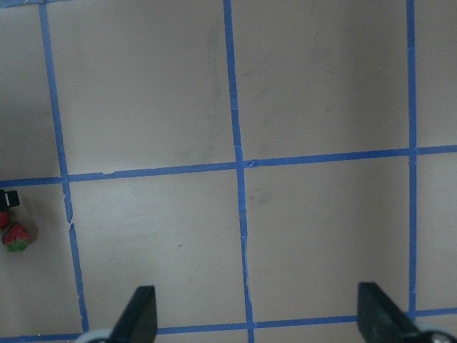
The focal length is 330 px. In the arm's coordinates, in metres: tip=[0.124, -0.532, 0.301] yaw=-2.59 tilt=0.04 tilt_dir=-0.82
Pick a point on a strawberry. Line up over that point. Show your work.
Strawberry: at (16, 239)
Going straight down, the gripper lands at: (242, 199)
Error right in the image ≈ -0.306 m
Error up in the image ≈ -0.045 m
Image right, in the arm's axes = (cos(yaw), sin(yaw)) = (cos(-2.59), sin(-2.59)) = (-0.852, -0.524)
Image up, in the arm's axes = (-sin(yaw), cos(yaw)) = (0.524, -0.852)
Move = error right × image right + error up × image up = -0.306 × (-0.852, -0.524) + (-0.045) × (0.524, -0.852) = (0.237, 0.199) m
Target = tip + move = (0.124, -0.532) + (0.237, 0.199) = (0.361, -0.333) m
Distance to move = √(0.237² + 0.199²) = 0.309 m
Lined up already (within 0.02 m)? 0.309 ≥ 0.02, so no
